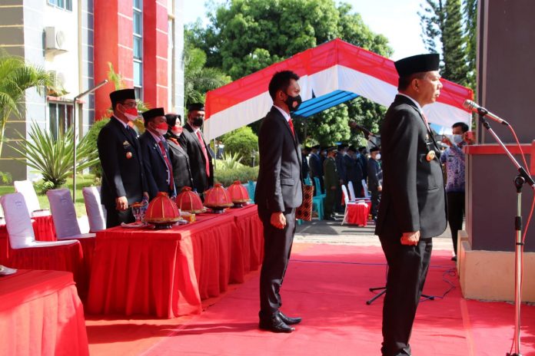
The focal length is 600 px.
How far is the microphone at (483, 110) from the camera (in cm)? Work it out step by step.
Edge pixels: (464, 101), (509, 124)
True span across the view ≈ 28.6 cm
Span in the image = √((509 − 464)² + (124 − 101)²) = 51 px
Depth = focal length × true span / span in the image = 600 × 28.6 / 51 = 336.5 cm
